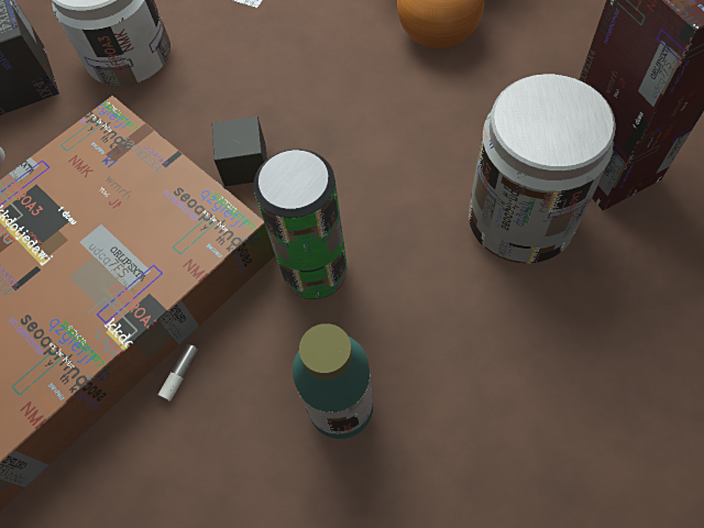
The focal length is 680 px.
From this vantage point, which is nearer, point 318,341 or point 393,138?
point 318,341

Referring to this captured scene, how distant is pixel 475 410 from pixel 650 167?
0.782 feet

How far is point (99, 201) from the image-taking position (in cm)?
53.3

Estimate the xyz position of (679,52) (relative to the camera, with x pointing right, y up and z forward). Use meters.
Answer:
(0.197, 0.127, 0.406)

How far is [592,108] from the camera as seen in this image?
17.70 inches

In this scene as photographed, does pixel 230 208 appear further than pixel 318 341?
Yes

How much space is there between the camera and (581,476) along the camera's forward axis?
0.468 meters

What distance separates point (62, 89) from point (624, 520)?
61.4cm

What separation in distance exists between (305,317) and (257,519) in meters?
0.153

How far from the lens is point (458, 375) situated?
50.6 centimetres

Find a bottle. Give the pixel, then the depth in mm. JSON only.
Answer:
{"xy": [333, 382], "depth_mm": 399}

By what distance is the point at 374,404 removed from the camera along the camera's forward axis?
1.639 ft

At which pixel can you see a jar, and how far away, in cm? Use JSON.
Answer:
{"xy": [539, 166], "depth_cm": 43.2}

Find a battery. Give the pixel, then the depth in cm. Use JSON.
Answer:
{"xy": [178, 372], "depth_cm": 50.9}

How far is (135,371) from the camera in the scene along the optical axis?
0.504m

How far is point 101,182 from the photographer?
1.775 ft

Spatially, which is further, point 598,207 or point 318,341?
point 598,207

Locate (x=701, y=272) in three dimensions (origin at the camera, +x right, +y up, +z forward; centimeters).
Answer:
(27.6, -0.7, 53.3)

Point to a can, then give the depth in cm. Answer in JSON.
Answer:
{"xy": [303, 221], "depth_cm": 43.1}

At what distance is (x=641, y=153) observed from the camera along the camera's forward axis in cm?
50.0

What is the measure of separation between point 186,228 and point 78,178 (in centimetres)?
10.6
